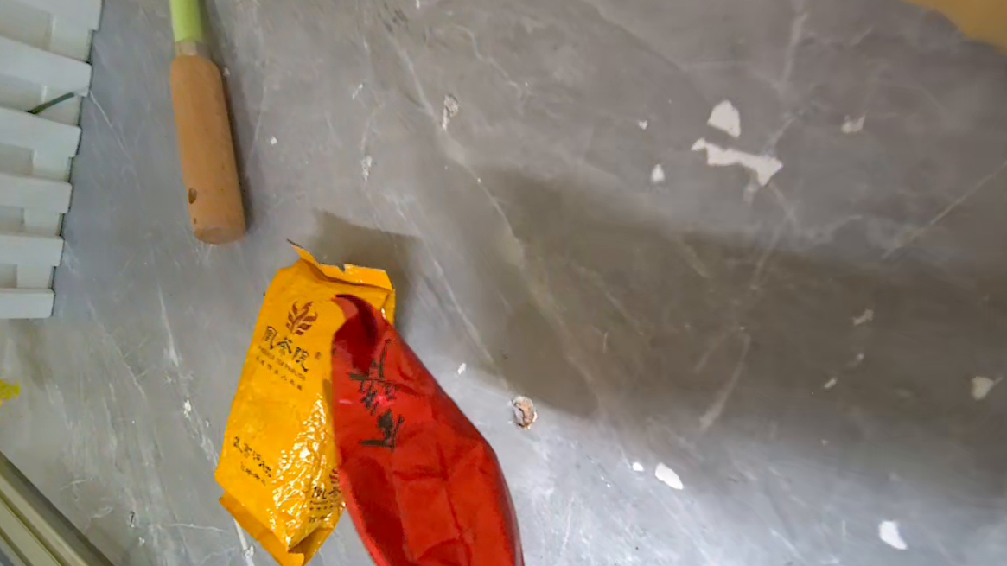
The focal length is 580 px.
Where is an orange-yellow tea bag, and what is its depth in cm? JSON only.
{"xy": [274, 472], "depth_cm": 21.6}
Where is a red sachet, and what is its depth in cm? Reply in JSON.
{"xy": [424, 486], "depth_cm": 11.3}
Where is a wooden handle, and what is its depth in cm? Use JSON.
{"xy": [194, 76], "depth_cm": 26.9}
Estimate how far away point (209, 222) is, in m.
0.259
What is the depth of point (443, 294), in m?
0.217
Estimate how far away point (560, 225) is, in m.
0.190
